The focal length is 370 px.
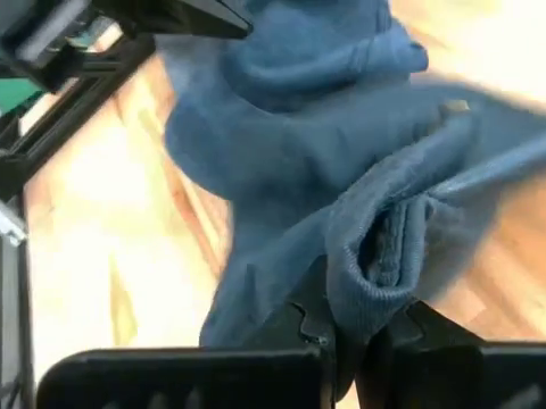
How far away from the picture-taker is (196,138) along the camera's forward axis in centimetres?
29.0

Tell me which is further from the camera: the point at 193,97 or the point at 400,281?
the point at 193,97

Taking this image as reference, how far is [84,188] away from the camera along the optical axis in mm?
480

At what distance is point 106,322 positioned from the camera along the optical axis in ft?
1.167

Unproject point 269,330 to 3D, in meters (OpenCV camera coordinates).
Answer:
(-0.001, 0.021, 0.063)

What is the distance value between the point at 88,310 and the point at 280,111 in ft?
0.900

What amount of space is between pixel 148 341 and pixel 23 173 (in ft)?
1.302

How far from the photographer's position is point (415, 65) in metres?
0.261

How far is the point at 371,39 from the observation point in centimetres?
26.6

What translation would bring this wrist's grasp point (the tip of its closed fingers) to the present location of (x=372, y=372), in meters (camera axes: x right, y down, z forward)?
(-0.002, 0.014, -0.037)

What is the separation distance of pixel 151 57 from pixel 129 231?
0.271 m

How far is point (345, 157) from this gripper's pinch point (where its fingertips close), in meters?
0.111

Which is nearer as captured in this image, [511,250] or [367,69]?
[511,250]

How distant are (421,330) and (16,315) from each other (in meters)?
0.507

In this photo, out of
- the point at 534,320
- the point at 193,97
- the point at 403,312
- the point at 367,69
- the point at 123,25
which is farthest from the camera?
the point at 193,97

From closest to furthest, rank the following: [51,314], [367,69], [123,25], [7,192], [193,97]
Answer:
[123,25]
[367,69]
[193,97]
[51,314]
[7,192]

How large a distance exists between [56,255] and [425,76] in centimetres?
43.9

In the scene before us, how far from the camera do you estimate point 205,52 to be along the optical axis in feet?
0.998

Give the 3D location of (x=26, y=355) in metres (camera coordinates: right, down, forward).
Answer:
(-0.252, 0.155, 0.402)

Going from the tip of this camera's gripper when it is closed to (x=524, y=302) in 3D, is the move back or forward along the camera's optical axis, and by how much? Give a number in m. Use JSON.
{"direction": "forward", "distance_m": 0.073}

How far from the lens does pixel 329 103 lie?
0.855 ft

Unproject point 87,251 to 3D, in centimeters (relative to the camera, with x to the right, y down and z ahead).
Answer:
(-20.1, 5.1, 42.1)

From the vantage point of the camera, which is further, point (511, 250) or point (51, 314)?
point (51, 314)

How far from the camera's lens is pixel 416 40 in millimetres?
289

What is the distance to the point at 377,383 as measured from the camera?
0.221 feet

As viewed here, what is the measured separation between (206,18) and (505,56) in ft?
0.658

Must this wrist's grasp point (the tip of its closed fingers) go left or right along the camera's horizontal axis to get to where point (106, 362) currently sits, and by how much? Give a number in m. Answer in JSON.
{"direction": "left", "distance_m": 0.037}
